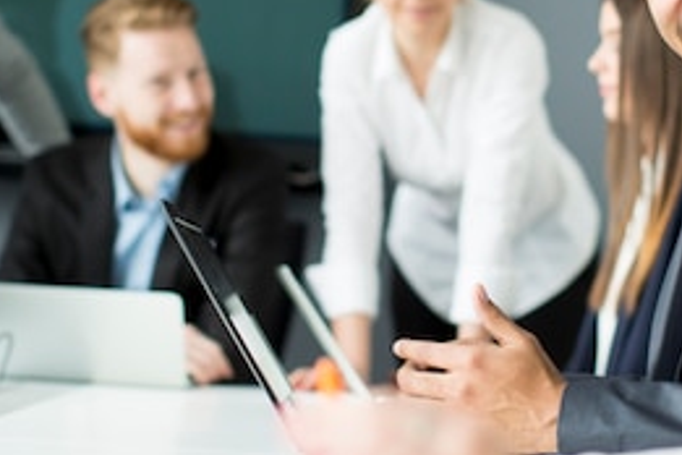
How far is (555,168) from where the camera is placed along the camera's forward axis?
12.4 feet

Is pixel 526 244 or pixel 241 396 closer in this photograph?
pixel 241 396

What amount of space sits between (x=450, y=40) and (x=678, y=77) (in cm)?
91

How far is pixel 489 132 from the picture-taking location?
3457 mm

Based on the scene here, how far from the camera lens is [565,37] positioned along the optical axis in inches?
169

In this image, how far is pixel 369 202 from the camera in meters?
3.60

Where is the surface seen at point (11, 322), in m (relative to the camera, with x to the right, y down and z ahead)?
(-0.56, 0.16, 2.85)

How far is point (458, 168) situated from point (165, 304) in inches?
42.7

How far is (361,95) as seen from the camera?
11.7 feet

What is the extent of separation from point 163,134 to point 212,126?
0.73 m

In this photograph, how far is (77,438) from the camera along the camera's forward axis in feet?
6.74

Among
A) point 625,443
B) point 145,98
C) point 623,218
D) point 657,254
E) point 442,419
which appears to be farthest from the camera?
point 145,98

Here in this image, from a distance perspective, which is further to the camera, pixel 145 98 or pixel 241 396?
pixel 145 98

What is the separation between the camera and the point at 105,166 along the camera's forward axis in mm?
3433

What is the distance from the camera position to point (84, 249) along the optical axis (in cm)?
340

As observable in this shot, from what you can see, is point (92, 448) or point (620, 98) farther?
point (620, 98)

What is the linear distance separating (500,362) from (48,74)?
2747mm

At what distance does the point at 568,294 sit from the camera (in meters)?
3.74

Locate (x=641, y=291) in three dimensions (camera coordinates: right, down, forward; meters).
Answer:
(0.49, 0.10, 2.67)

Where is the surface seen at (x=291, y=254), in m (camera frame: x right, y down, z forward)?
(-0.11, 0.06, 3.54)

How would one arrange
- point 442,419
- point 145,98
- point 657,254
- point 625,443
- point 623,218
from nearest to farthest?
point 442,419
point 625,443
point 657,254
point 623,218
point 145,98

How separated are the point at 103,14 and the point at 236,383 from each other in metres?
0.96

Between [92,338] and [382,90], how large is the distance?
1040 mm
